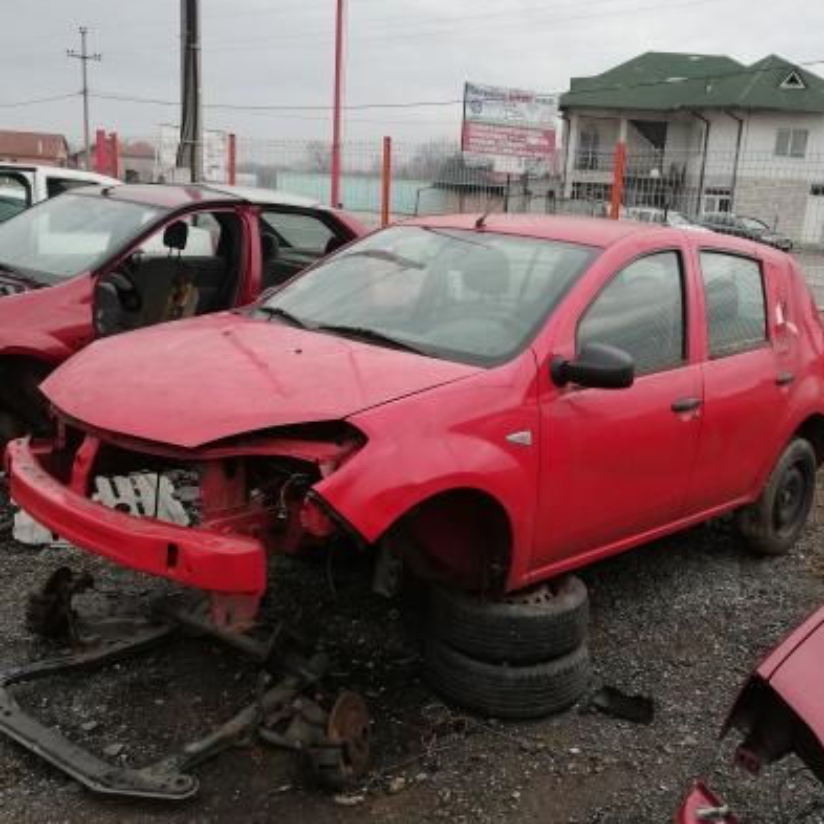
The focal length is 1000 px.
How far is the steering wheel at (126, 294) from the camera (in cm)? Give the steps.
Opposite edges: (114, 269), (138, 312)
True span ≈ 29.4 cm
Span in pixels = √((138 - 114)² + (312 - 269)²) = 49 px
Distance = focal length · true span / span in pixels = 1000 · 29.4 / 49 = 600.0 cm
